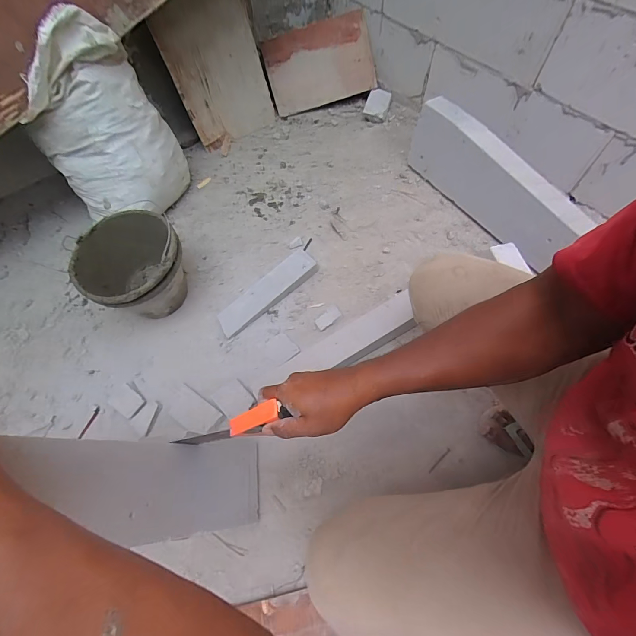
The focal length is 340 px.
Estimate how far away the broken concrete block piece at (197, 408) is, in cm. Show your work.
Endpoints: (172, 394), (214, 427)
Actual span ~ 12.9 cm
Span in pixels = sqrt((214 - 172)**2 + (427 - 394)**2) = 53 px
Distance = focal length * actual span / span in pixels = 340 * 12.9 / 53 = 82.8 cm
